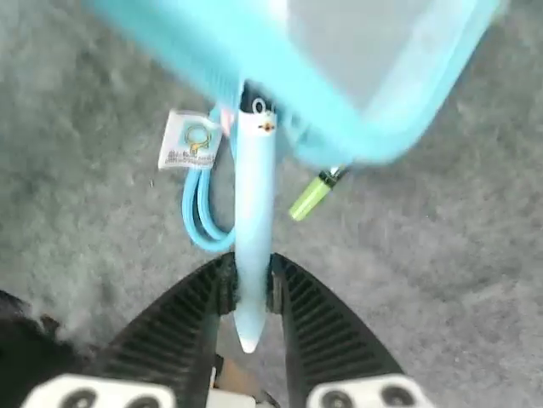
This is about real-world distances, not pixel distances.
line length the point at (87,257) to the point at (488,342) = 0.255 meters.
line length the point at (490,237) to the point at (456,192) = 0.036 meters.
line length the point at (492,229) to the point at (466,124) = 0.064 meters.
